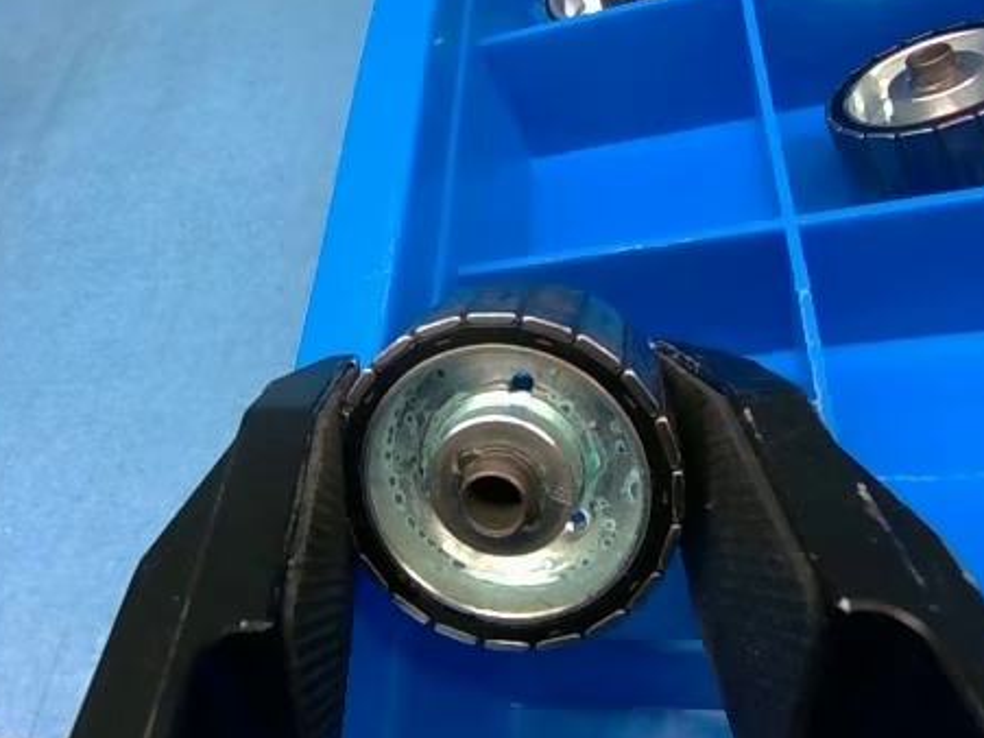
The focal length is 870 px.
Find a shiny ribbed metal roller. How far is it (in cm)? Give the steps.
Position in the image: (518, 479)
Endpoints: (502, 288), (526, 648)
Size in pixels = sqrt((526 - 502)^2 + (648 - 288)^2) = 361 px
Real size: about 3.8 cm
Distance = focal length * real size / size in pixels = 870 * 3.8 / 361 = 9.2 cm
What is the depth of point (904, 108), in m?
0.150
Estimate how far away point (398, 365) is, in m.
0.093
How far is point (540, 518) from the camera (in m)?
0.092
